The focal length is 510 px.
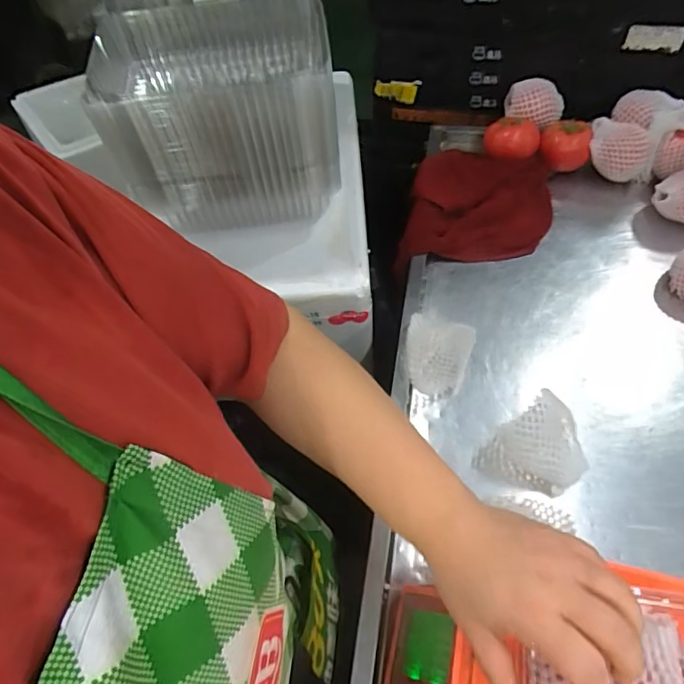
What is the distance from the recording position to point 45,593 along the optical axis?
0.188 meters

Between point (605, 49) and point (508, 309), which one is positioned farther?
point (605, 49)

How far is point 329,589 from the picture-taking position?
0.536 m

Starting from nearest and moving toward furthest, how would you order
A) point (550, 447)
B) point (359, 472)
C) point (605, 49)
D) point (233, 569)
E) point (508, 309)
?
point (233, 569), point (359, 472), point (550, 447), point (508, 309), point (605, 49)

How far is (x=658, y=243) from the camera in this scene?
2.518ft

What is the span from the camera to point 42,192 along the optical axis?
22.0 cm

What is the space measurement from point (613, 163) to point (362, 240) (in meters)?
0.431

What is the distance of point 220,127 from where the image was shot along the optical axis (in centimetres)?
59.4

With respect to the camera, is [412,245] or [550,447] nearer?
[550,447]

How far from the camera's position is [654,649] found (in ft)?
1.050

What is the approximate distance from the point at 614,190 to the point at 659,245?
0.131 meters

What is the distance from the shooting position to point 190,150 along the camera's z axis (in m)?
0.616

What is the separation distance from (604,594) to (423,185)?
628mm

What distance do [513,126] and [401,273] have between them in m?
0.320

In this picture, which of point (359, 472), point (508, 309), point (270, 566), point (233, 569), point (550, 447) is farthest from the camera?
point (508, 309)

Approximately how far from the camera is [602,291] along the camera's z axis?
72.0cm

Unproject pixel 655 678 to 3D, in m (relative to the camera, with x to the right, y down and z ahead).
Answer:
(0.194, 0.208, 0.313)

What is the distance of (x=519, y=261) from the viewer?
2.476ft

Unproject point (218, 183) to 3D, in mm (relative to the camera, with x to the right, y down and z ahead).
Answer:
(-162, -207, 660)

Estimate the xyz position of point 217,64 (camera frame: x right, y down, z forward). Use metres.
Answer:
(-0.163, -0.362, 0.662)

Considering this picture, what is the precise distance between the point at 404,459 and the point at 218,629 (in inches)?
6.46

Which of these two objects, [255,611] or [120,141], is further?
[120,141]

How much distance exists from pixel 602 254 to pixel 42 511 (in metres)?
0.774
